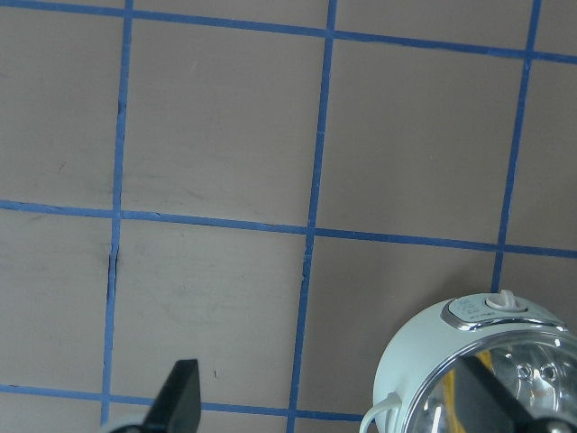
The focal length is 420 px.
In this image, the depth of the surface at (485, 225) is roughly 52.2 centimeters.
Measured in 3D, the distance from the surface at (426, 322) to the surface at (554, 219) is 21.7 centimeters.
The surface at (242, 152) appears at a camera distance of 51.0 centimeters.
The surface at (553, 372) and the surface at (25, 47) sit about 72.4 centimeters from each other.
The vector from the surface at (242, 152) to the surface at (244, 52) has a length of 11.7 centimeters.
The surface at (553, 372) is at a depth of 47.6 centimeters.
